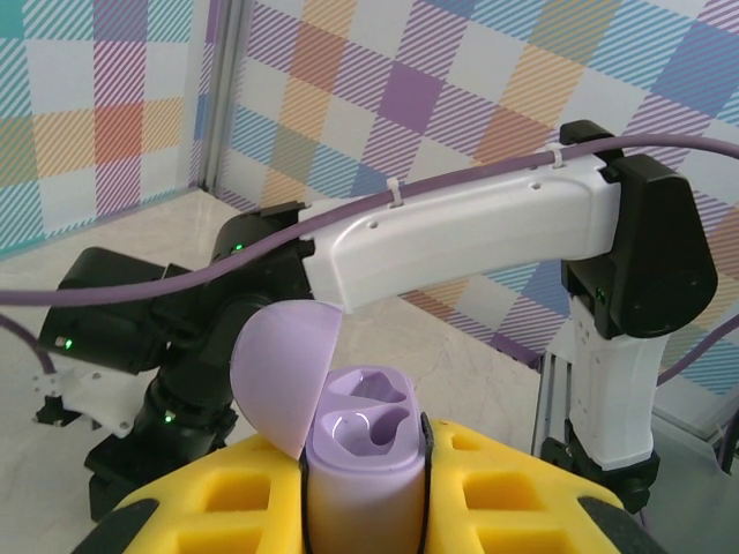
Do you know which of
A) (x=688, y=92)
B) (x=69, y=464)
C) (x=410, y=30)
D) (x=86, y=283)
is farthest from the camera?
(x=410, y=30)

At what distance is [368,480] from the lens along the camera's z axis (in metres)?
0.066

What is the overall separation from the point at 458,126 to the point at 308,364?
71.4 cm

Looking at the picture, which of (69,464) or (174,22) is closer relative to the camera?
(69,464)

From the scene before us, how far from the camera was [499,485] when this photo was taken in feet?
0.223

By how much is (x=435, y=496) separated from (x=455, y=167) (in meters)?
0.727

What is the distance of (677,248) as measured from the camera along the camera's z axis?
252 mm

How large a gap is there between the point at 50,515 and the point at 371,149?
0.652 m

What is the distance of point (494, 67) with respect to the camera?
2.170 feet

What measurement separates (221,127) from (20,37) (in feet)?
1.224

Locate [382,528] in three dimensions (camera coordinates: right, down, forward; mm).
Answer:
(3, 38, 69)

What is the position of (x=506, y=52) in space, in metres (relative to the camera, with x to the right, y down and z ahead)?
(0.206, -0.326, 0.648)

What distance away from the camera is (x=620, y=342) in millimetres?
322

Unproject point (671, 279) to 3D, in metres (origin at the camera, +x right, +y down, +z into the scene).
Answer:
(0.183, 0.001, 0.266)

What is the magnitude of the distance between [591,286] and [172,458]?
1.023ft

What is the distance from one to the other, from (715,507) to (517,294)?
39.8cm

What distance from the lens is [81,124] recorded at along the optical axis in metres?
0.626

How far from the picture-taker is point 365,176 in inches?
32.05

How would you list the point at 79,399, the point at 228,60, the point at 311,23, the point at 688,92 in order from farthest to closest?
1. the point at 228,60
2. the point at 311,23
3. the point at 688,92
4. the point at 79,399

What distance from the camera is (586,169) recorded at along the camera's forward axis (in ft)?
0.822

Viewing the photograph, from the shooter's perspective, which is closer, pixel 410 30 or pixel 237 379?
pixel 237 379

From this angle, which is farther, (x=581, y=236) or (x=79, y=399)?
(x=79, y=399)

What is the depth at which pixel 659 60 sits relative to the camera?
583mm
